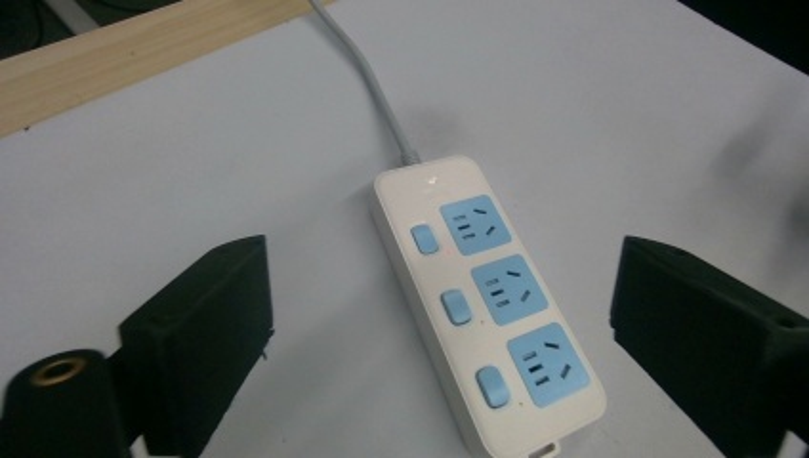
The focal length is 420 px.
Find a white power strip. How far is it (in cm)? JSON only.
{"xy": [523, 392], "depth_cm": 19.9}
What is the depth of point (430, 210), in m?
0.241
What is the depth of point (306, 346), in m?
0.222
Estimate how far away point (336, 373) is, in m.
0.218
